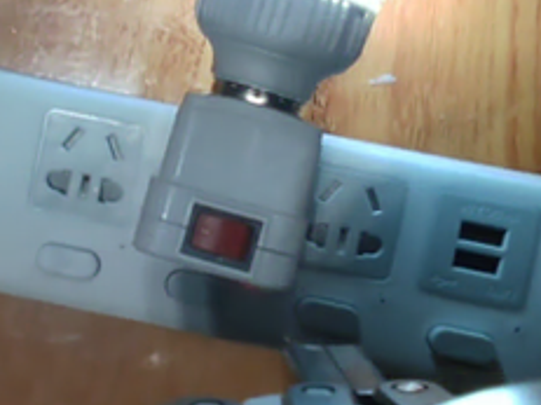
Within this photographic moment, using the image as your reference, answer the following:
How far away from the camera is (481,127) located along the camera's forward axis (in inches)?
14.69

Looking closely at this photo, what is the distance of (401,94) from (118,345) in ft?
0.431

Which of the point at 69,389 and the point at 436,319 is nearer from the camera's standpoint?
the point at 436,319

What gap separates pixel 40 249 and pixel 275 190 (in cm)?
9.6

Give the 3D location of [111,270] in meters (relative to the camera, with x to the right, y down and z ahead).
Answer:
(-0.051, 0.022, 0.339)

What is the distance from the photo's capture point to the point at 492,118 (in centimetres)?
37.3

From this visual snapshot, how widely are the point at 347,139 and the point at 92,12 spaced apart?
3.88 inches

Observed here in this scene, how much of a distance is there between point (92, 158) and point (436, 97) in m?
0.121

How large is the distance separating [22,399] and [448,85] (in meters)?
0.184

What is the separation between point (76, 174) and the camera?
0.335 metres

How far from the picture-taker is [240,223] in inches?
10.89

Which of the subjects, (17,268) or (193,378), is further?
(193,378)

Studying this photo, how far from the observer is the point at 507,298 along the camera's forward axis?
34.6cm

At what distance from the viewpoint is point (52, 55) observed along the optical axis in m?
0.361

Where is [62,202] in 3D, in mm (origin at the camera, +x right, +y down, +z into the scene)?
(-67, 0, 336)

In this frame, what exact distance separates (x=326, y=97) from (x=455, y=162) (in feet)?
0.165

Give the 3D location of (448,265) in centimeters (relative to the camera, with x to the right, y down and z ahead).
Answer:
(5.5, 2.0, 34.5)

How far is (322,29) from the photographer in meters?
0.276

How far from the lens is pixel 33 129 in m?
0.333

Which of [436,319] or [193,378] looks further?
[193,378]

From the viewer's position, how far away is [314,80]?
0.289 meters
